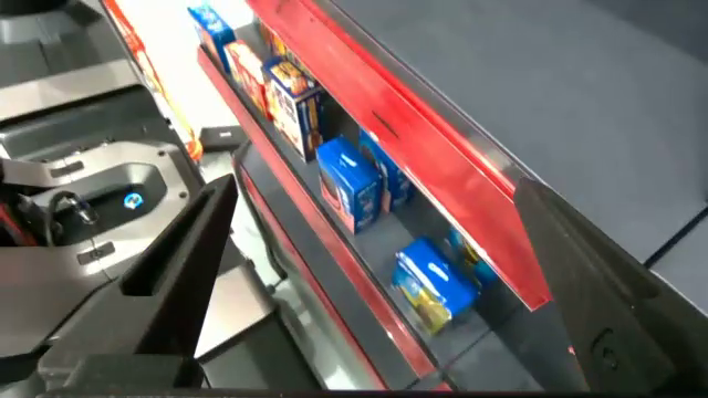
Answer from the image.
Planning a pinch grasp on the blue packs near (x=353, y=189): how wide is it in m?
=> Approximately 0.145 m.
